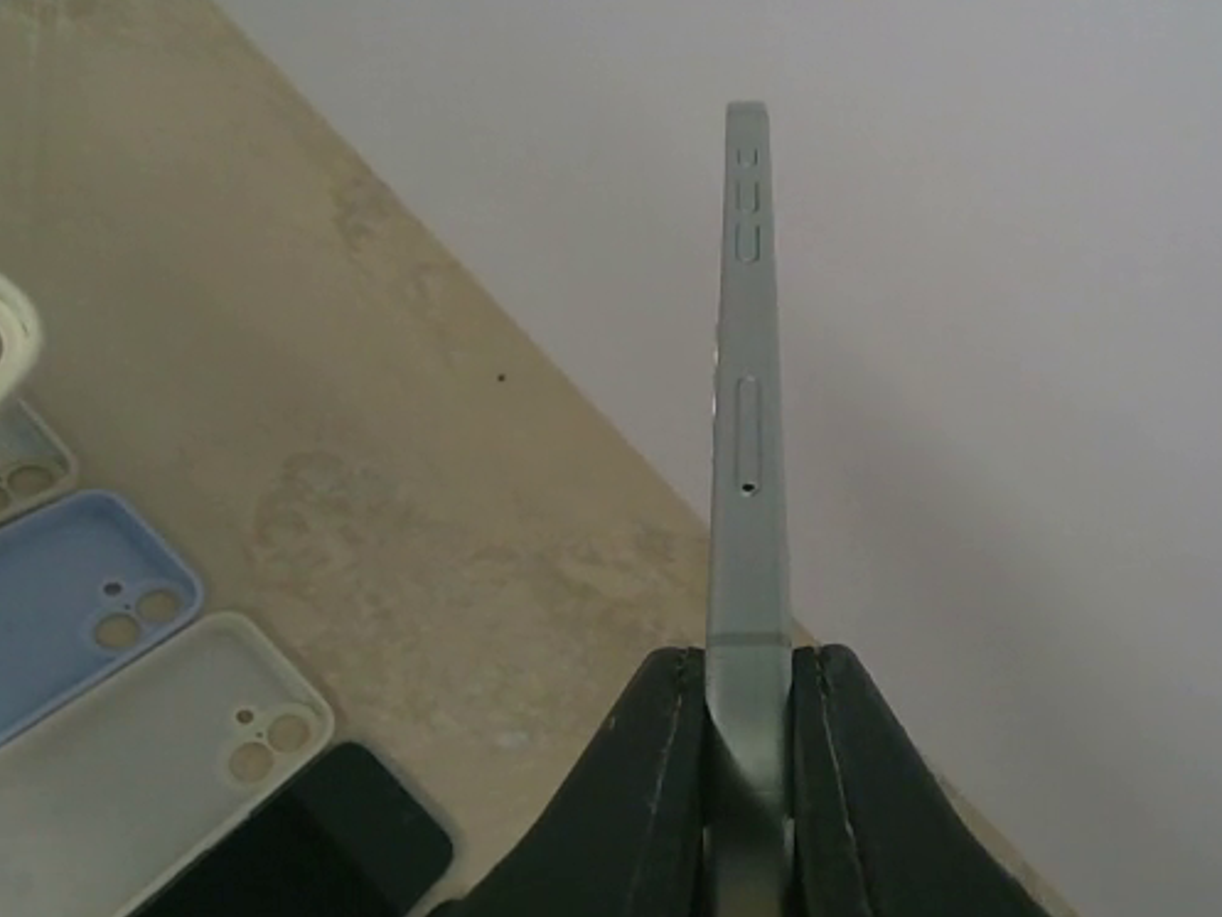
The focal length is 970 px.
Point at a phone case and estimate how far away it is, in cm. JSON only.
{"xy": [136, 778], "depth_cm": 36.0}
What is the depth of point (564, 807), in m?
0.06
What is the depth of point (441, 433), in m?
0.54
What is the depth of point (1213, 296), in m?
0.40
